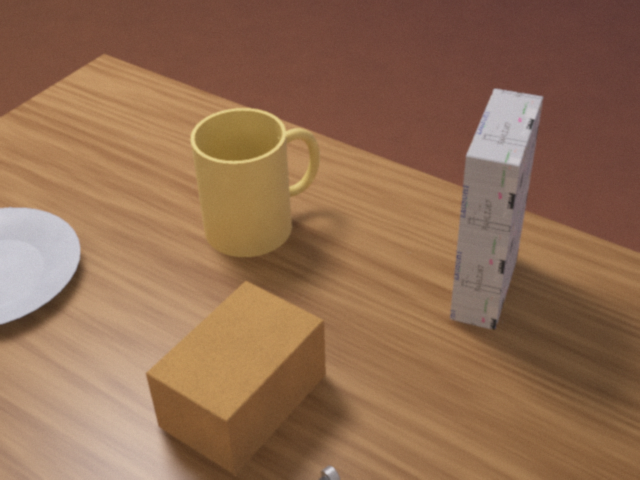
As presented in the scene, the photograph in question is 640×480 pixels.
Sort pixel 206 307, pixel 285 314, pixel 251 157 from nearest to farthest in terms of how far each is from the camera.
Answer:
pixel 285 314, pixel 206 307, pixel 251 157

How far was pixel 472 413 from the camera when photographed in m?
0.680

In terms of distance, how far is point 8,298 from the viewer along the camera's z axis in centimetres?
78.0

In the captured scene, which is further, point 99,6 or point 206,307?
point 99,6

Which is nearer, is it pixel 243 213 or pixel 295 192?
pixel 243 213

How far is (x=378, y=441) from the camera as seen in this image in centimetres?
66.3

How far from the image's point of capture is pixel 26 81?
7.986ft

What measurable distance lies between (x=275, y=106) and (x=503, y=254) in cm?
168.0

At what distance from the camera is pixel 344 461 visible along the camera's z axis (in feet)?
2.136

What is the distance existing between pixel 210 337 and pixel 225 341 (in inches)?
0.48

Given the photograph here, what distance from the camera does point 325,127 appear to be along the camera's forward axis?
87.87 inches

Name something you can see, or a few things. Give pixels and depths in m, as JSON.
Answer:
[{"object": "mug", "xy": [247, 187], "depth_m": 0.765}]

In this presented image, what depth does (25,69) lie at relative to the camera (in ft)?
8.142

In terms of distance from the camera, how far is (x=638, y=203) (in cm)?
198.0

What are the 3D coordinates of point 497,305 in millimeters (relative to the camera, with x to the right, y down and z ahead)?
(143, 53, 723)

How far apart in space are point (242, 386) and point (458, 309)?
21.0cm

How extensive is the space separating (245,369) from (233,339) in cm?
3.1

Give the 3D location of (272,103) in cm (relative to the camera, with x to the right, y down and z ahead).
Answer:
(-12.3, -35.3, 232.0)
